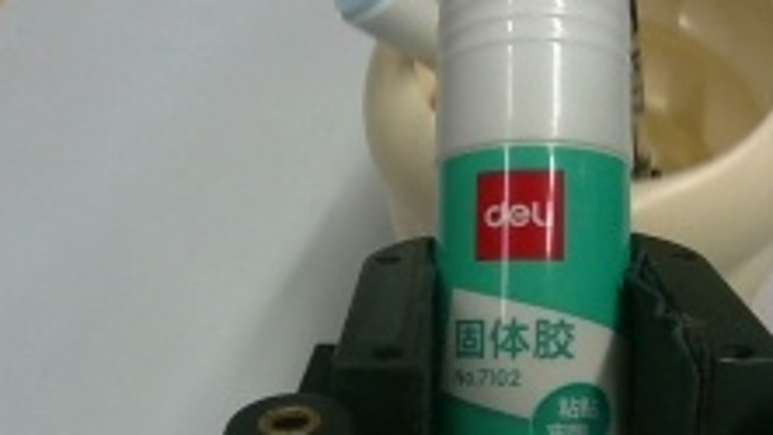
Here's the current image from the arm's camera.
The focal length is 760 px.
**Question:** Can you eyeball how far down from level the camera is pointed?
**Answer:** 55°.

